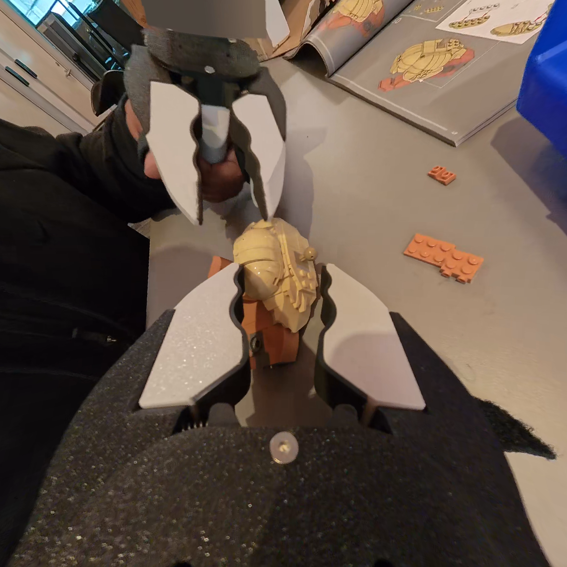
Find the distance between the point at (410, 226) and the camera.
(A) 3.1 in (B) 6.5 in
B
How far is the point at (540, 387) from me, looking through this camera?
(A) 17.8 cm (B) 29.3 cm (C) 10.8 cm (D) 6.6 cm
C
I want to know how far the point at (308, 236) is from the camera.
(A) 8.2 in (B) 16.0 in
A
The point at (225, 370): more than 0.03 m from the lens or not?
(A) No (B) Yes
B
